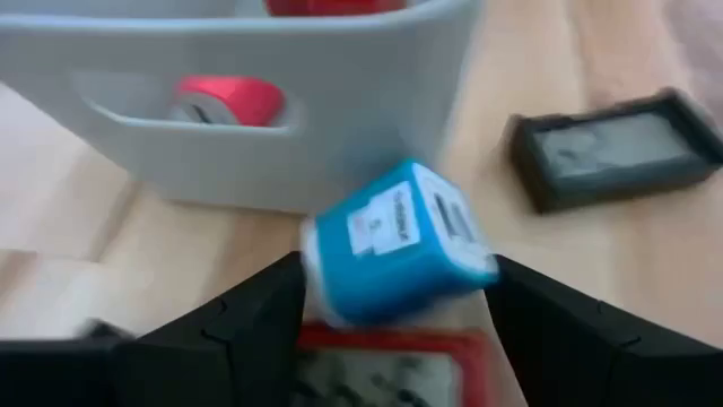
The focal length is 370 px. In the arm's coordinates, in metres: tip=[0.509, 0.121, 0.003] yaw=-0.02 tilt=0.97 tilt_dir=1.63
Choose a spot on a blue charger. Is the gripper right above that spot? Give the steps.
Blue charger: pixel (398, 254)
Spot straight below the gripper: (398, 267)
Offset right in the picture ~ 0.000 m
Offset up in the picture ~ -0.008 m (measured parallel to the ground, though from here the point appears above the landing spot)
Picture right, in the arm's axes = (cos(yaw), sin(yaw)) = (cos(-0.02), sin(-0.02)) = (1.000, -0.020)
Picture up, in the arm's axes = (-sin(yaw), cos(yaw)) = (0.020, 1.000)
Move = offset right * picture right + offset up * picture up = 0.000 * (1.000, -0.020) + (-0.008) * (0.020, 1.000) = (0.000, -0.008) m
New position = tip + move = (0.509, 0.121) + (0.000, -0.008) = (0.509, 0.113) m
Length of the move = sqrt(0.000**2 + (-0.008)**2) = 0.008 m
Lined up (within 0.02 m)? 0.008 < 0.02, so yes
